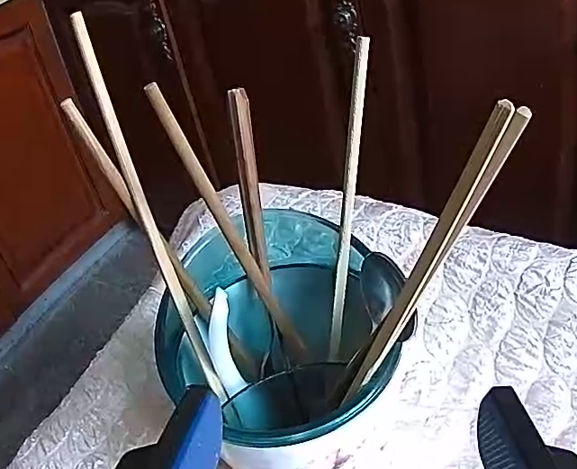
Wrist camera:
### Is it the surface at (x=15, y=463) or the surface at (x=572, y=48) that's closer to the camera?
It's the surface at (x=15, y=463).

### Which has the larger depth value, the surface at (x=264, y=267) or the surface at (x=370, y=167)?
The farther one is the surface at (x=370, y=167).

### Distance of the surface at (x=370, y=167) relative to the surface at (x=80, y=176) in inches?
Somewhere around 31.5in.

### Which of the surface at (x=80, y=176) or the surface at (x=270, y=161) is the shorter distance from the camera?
The closer one is the surface at (x=270, y=161).

